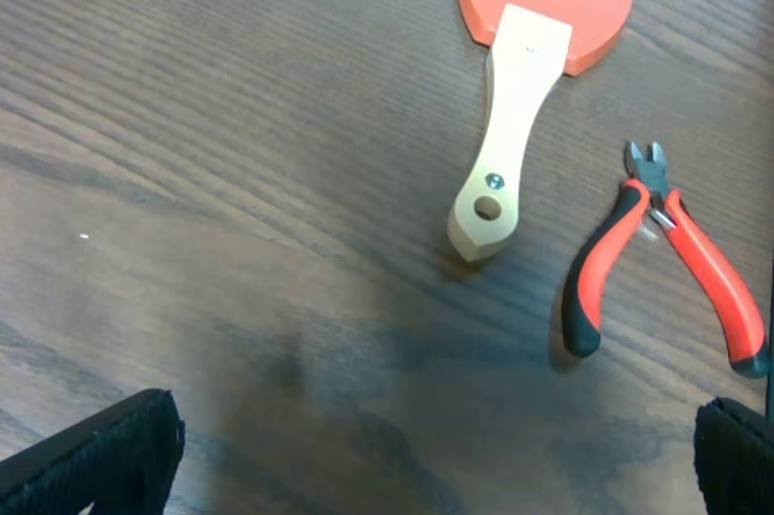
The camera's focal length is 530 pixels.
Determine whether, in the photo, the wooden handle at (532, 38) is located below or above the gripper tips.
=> above
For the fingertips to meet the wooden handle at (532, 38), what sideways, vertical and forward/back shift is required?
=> right by 4.2 centimetres, up by 4.8 centimetres and forward by 18.7 centimetres
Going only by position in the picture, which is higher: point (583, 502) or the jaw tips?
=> the jaw tips
